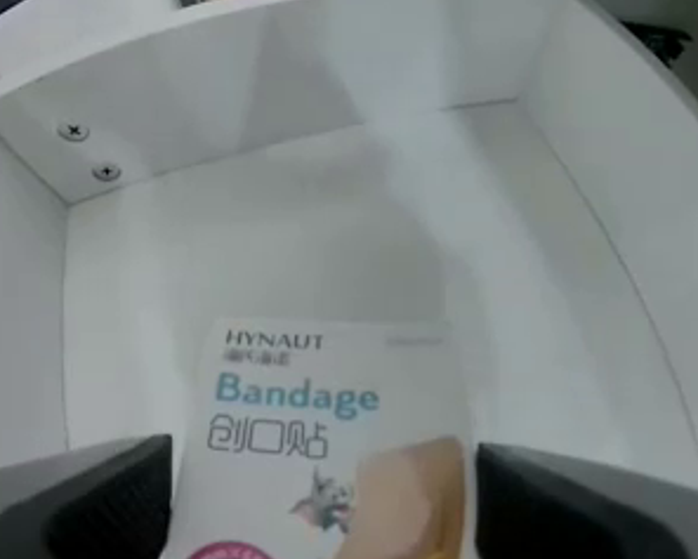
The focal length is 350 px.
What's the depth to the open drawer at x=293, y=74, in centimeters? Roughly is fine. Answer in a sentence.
Seen from the camera, the open drawer at x=293, y=74 lies at a depth of 15 cm.
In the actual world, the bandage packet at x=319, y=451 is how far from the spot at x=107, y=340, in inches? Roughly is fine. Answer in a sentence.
The straight-line distance between the bandage packet at x=319, y=451 and the spot at x=107, y=340 is 5 in.
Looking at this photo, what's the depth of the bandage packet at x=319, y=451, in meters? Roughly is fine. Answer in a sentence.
Looking through the camera, the bandage packet at x=319, y=451 is about 0.09 m away.
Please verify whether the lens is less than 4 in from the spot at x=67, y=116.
no
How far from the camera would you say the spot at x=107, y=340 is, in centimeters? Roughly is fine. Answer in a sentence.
The spot at x=107, y=340 appears at a camera distance of 15 cm.
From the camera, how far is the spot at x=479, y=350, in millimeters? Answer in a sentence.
Looking through the camera, the spot at x=479, y=350 is about 153 mm away.
